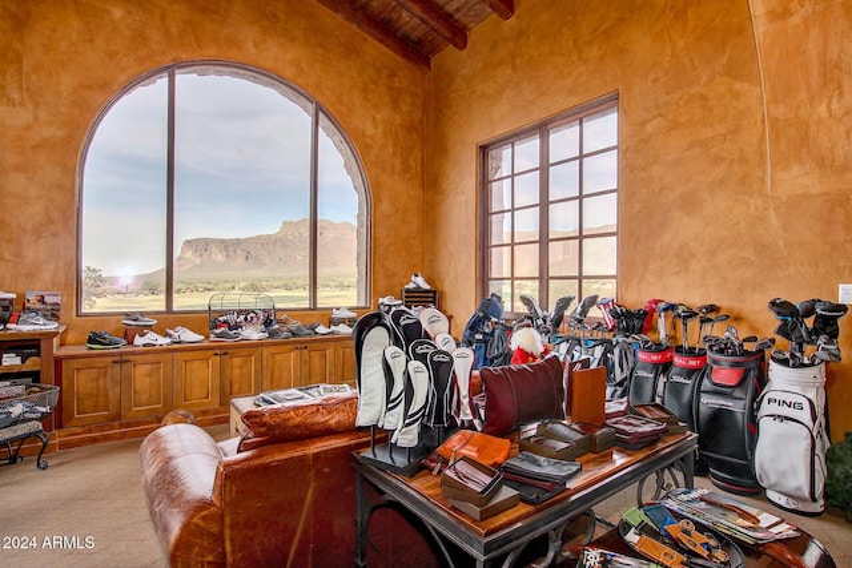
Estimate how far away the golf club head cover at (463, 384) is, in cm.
179.6
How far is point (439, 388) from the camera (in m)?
1.712
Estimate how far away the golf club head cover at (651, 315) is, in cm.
375.6
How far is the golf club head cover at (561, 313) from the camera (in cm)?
413.7
